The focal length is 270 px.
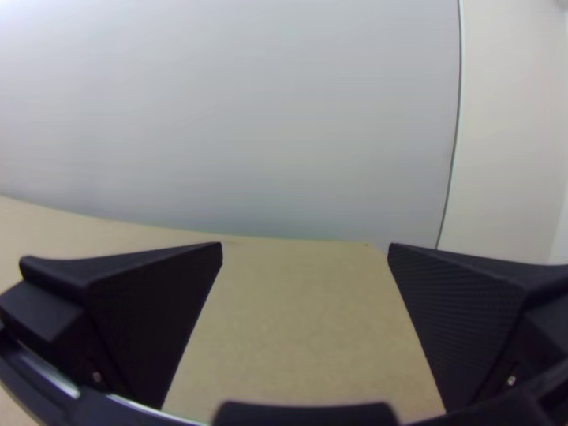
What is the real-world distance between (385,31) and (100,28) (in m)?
0.740

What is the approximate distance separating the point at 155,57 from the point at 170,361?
640 millimetres

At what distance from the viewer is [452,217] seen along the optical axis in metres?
0.711

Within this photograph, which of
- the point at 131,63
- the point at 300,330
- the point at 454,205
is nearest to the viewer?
the point at 300,330

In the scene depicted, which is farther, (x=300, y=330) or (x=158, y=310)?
(x=300, y=330)

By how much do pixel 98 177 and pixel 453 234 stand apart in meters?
1.014

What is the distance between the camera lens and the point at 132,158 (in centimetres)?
55.9

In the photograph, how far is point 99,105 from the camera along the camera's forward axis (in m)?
0.507

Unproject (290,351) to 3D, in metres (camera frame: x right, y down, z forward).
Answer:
(0.004, 0.149, 0.263)

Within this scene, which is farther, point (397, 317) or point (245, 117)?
point (245, 117)

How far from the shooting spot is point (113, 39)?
460mm

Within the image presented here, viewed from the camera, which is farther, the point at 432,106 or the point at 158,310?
the point at 432,106

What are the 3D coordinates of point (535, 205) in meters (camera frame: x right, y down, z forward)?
(0.678, 0.006, 0.501)

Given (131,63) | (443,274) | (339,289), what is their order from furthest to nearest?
(131,63)
(339,289)
(443,274)

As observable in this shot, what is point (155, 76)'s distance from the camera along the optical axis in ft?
1.678

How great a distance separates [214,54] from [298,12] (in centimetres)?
22.2

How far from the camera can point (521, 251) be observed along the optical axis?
556 mm

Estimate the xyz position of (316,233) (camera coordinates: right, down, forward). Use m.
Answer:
(0.081, 0.050, 0.670)

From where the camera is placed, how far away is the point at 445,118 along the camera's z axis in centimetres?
63.0

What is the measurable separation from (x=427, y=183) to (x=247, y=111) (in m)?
0.518

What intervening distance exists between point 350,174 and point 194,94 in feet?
1.358

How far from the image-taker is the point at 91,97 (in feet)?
1.629

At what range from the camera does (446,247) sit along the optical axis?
745 millimetres
